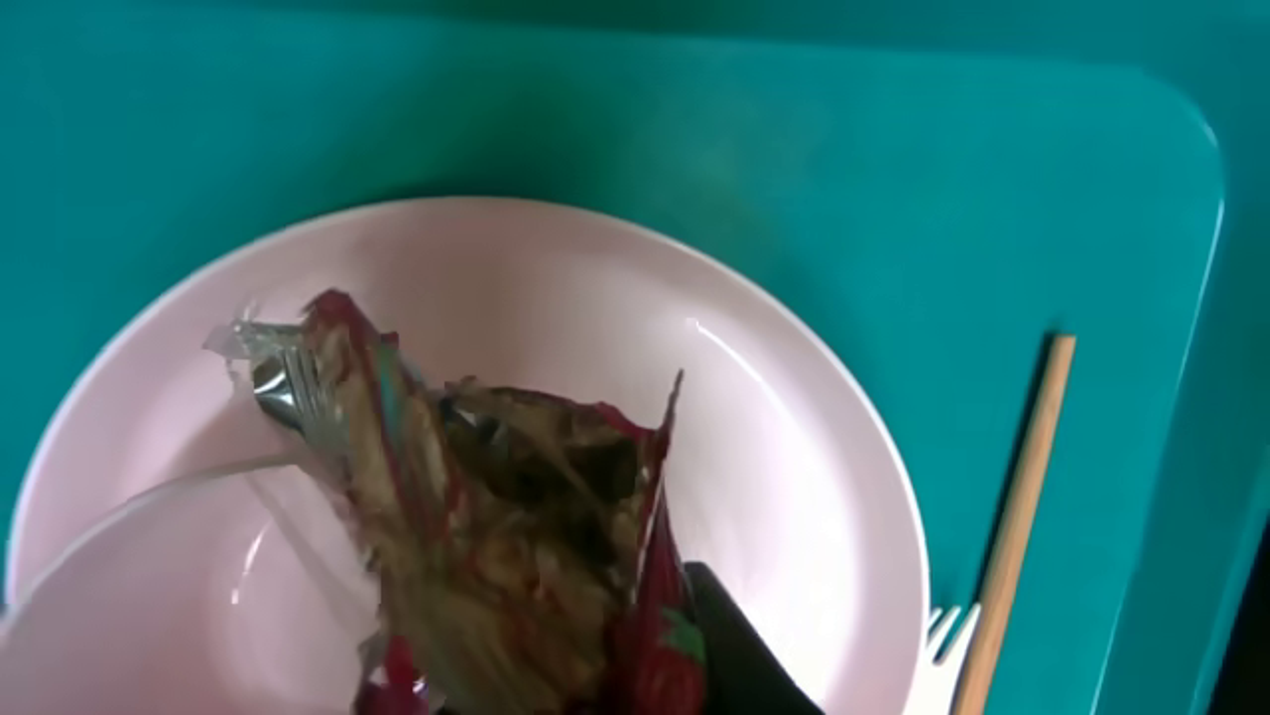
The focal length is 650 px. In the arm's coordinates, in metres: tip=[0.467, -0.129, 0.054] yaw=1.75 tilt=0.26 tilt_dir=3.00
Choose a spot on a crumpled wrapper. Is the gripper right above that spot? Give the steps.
Crumpled wrapper: pixel (499, 519)
Where the gripper would land: (613, 458)
Gap right in the picture ≈ -0.017 m
Gap up in the picture ≈ 0.018 m, ignoring height (the point only appears below the landing spot because of the viewpoint)
Picture right, in the arm's axes = (cos(yaw), sin(yaw)) = (cos(1.75), sin(1.75)) = (-0.178, 0.984)
Picture up, in the arm's axes = (-sin(yaw), cos(yaw)) = (-0.984, -0.178)
Move = gap right * picture right + gap up * picture up = -0.017 * (-0.178, 0.984) + 0.018 * (-0.984, -0.178) = (-0.015, -0.020) m
Target = tip + move = (0.467, -0.129) + (-0.015, -0.020) = (0.452, -0.149) m
Length of the move = sqrt((-0.015)^2 + (-0.020)^2) = 0.025 m
Lined up (within 0.02 m)? 0.025 >= 0.02, so no
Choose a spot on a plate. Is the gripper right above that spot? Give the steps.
Plate: pixel (794, 457)
Where the gripper would land: (613, 458)
Gap right in the picture ≈ 0.038 m
Gap up in the picture ≈ 0.003 m
Picture right, in the arm's axes = (cos(yaw), sin(yaw)) = (cos(1.75), sin(1.75)) = (-0.178, 0.984)
Picture up, in the arm's axes = (-sin(yaw), cos(yaw)) = (-0.984, -0.178)
Move = gap right * picture right + gap up * picture up = 0.038 * (-0.178, 0.984) + 0.003 * (-0.984, -0.178) = (-0.010, 0.037) m
Target = tip + move = (0.467, -0.129) + (-0.010, 0.037) = (0.457, -0.092) m
Length of the move = sqrt((-0.010)^2 + 0.037^2) = 0.038 m
Lined up (within 0.02 m)? 0.038 >= 0.02, so no
